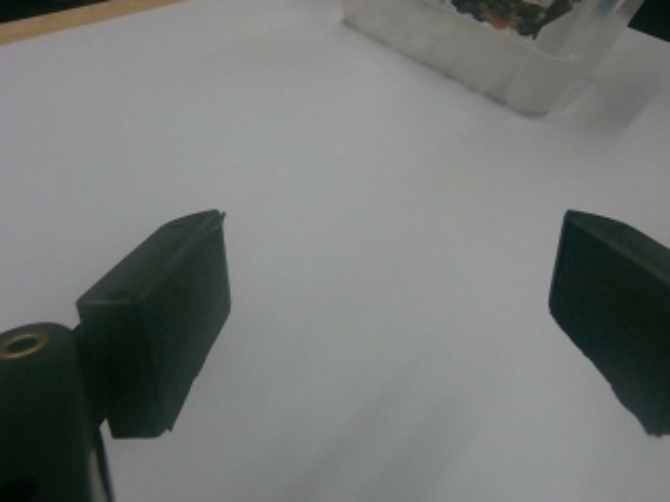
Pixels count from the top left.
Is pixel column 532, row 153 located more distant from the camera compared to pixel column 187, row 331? yes
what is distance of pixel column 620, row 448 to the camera ~181 mm
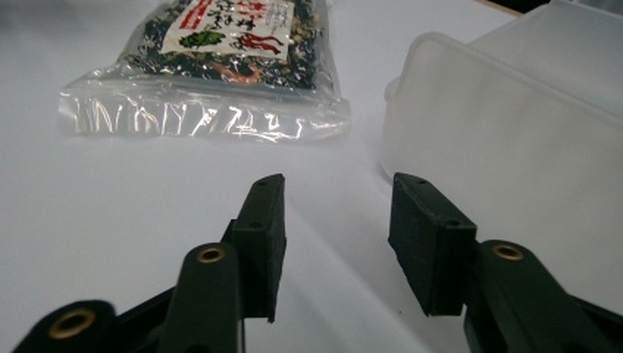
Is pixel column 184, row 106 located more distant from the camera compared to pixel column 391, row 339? yes
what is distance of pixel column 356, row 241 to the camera ~165 mm
